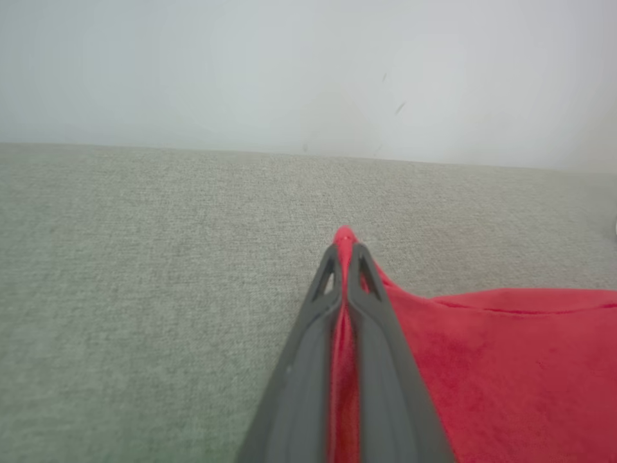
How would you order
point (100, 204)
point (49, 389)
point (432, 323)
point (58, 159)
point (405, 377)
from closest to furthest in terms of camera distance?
point (405, 377)
point (49, 389)
point (432, 323)
point (100, 204)
point (58, 159)

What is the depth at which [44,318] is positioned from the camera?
11.5 centimetres

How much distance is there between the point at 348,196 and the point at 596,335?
0.520 ft

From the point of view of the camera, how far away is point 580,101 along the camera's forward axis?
42.9 cm

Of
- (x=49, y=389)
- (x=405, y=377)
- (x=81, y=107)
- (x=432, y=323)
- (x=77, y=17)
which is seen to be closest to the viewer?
(x=405, y=377)

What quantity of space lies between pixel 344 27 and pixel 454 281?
0.30 metres

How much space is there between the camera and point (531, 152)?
18.66 inches

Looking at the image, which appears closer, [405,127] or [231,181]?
[231,181]

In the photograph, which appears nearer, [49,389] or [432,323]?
[49,389]

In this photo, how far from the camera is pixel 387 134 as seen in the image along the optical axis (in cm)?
41.9

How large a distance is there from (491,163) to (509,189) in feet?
0.79

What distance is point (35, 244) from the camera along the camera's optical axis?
0.14 metres

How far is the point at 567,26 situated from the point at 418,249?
0.43m

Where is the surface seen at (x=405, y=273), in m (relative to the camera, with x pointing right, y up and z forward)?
(0.051, -0.022, 0.157)

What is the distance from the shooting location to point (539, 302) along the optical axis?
146 mm

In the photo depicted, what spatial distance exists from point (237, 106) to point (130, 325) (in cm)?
30.9

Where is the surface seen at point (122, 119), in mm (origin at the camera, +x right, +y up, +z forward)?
(-202, 123, 360)

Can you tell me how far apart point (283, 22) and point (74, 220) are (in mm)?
282

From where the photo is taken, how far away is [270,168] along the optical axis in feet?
0.77

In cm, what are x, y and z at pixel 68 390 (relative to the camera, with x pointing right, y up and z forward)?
(-7.4, -4.9, 9.8)

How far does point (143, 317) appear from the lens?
0.393 ft

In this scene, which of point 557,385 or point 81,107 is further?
point 81,107

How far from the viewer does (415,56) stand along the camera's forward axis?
0.36m
